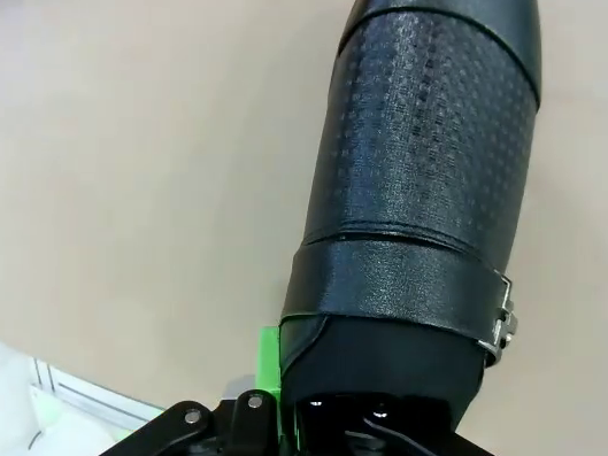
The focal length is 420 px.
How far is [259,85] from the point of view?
204 mm

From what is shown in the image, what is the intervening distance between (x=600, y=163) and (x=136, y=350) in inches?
11.87

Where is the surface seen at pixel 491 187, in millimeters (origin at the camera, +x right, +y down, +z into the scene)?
(52, -11, 109)

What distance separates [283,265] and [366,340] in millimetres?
125

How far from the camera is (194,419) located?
0.096 m

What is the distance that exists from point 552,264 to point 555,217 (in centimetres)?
2.4

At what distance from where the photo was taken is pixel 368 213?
0.347ft

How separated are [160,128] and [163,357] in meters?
0.148

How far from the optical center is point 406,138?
0.106 meters

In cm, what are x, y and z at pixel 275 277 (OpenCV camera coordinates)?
(-1.5, 2.7, 22.4)

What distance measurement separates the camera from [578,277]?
0.600 feet

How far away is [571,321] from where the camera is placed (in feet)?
0.616

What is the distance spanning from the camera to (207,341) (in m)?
0.245

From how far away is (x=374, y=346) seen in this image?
0.324 feet

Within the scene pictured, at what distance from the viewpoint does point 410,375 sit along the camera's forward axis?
0.097m

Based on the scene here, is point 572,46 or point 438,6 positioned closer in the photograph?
point 438,6

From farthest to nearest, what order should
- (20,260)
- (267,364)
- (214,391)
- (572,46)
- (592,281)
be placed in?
(20,260) > (214,391) > (592,281) > (572,46) > (267,364)

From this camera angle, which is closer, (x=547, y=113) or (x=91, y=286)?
(x=547, y=113)

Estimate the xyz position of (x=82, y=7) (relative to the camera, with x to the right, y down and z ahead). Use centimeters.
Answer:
(-14.2, -14.5, 21.9)

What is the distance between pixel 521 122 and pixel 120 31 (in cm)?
22.1

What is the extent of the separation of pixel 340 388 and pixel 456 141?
7.1 centimetres

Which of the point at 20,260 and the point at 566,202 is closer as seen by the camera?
the point at 566,202

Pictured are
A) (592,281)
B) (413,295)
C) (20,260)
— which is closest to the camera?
(413,295)
